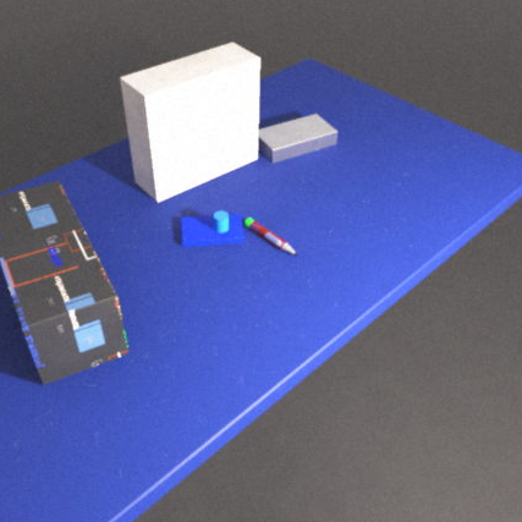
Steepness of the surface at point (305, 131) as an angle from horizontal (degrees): 0
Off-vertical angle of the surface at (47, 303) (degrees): 90
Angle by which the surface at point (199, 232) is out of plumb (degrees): 90
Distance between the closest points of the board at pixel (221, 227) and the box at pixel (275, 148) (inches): 6
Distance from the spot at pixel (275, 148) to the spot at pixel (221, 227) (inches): 8
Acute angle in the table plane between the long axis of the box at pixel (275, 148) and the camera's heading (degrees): 59
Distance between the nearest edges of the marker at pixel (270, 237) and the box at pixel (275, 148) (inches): 6
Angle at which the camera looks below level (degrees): 43
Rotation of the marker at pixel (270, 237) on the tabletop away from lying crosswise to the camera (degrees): 45
